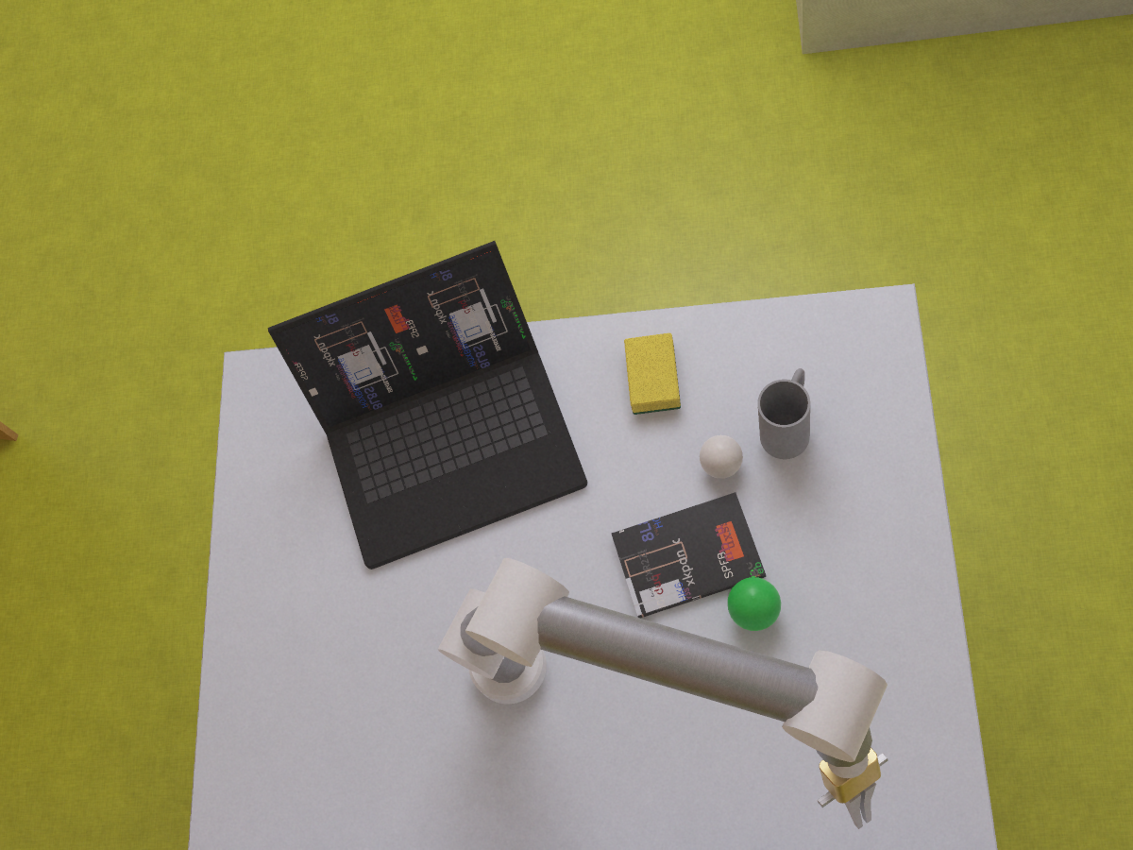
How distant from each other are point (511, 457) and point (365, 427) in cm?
21.5

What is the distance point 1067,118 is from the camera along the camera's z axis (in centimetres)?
272.0

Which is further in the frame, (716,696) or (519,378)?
(519,378)

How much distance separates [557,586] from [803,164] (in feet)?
5.464

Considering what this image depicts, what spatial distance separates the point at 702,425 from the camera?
1.868m

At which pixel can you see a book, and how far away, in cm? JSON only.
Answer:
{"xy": [687, 554], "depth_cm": 179.0}

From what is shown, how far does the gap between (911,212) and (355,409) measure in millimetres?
1296

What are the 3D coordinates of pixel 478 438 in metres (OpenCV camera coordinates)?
(-0.121, 0.019, 1.897)

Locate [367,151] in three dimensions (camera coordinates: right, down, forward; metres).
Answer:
(-0.423, -0.582, 2.947)

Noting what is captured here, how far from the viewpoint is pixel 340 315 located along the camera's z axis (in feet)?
5.966

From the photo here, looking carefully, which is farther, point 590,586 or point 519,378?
point 519,378

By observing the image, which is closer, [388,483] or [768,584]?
[768,584]

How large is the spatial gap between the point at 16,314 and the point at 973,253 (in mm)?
1961

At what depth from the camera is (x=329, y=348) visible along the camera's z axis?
1.847 metres

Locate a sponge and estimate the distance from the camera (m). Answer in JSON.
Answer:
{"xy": [651, 373], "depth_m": 1.873}

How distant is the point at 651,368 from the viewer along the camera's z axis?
1876 millimetres

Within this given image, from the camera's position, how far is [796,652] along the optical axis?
1.732m

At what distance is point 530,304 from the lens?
2745 mm

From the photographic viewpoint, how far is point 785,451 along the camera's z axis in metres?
1.807
